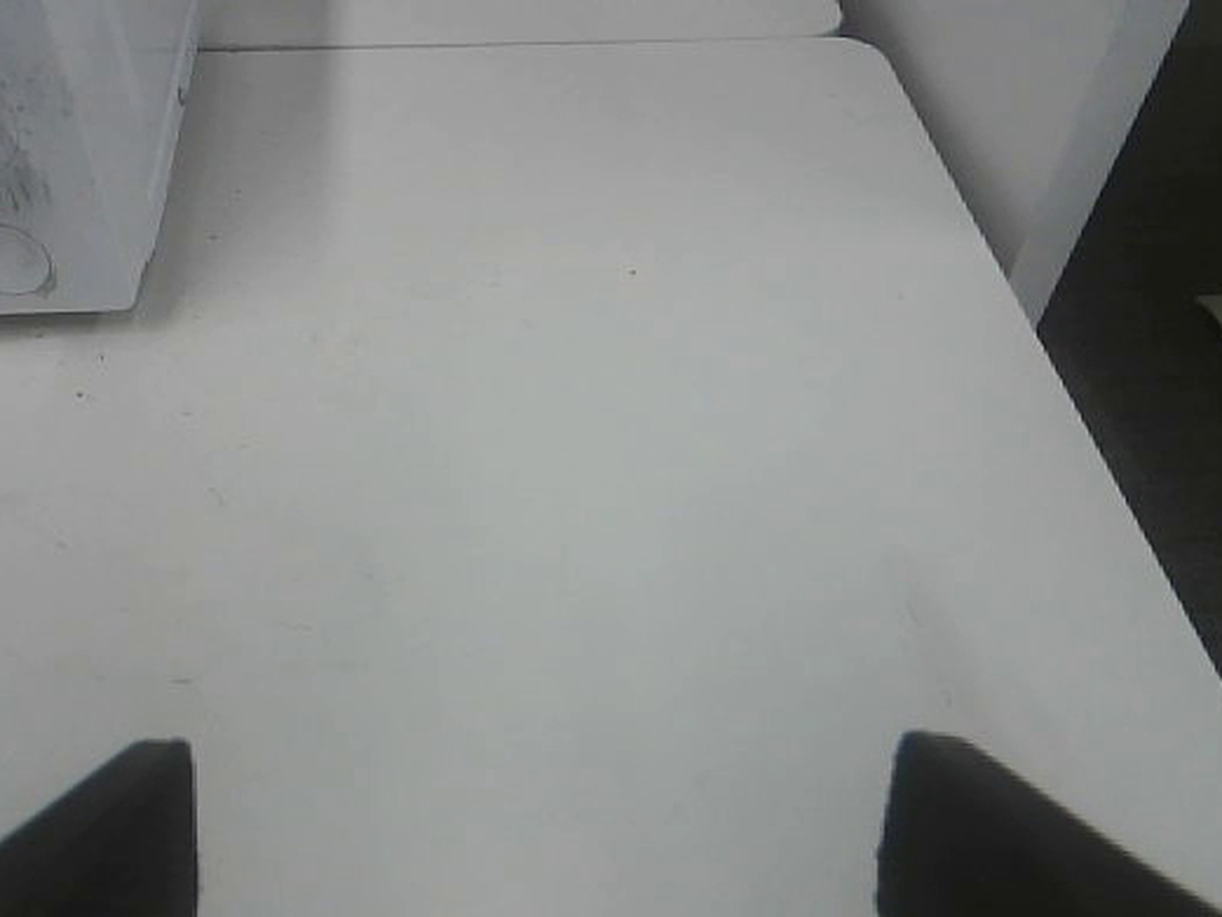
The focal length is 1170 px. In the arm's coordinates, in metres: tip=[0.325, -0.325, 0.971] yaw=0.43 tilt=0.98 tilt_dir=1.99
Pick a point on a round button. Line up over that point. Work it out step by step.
Round button: pixel (3, 259)
Going straight down, the gripper lands: below the picture
Error right in the picture: about -0.207 m
Error up in the picture: about 0.321 m
Picture right, in the arm's axes = (cos(yaw), sin(yaw)) = (cos(0.43), sin(0.43)) = (0.909, 0.417)
Picture up, in the arm's axes = (-sin(yaw), cos(yaw)) = (-0.417, 0.909)
Move = error right * picture right + error up * picture up = -0.207 * (0.909, 0.417) + 0.321 * (-0.417, 0.909) = (-0.322, 0.205) m
Goal = tip + move = (0.325, -0.325) + (-0.322, 0.205) = (0.003, -0.120) m
Distance to move = sqrt((-0.322)^2 + 0.205^2) = 0.382 m
Lined up before the move (within 0.02 m)? 0.382 >= 0.02, so no
